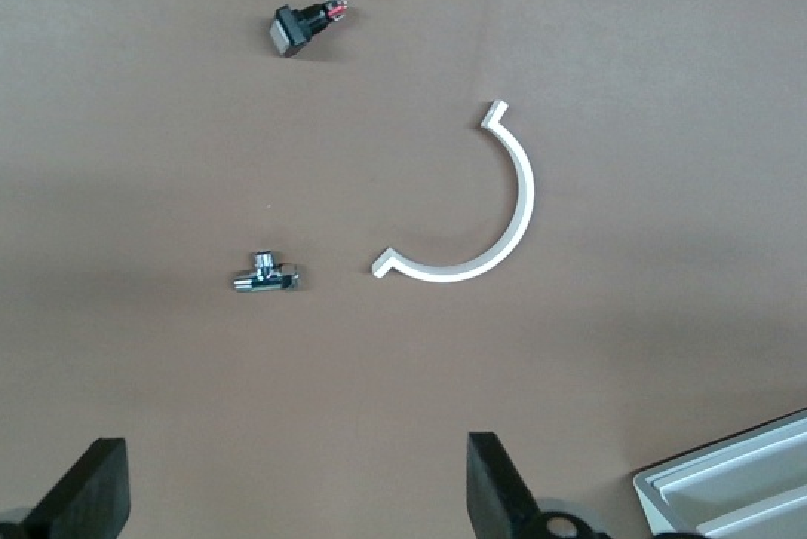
lateral correction for the small metal fitting at (263,275): 2.3in left
the small metal fitting at (263,275) distance along gripper axis: 14.7in
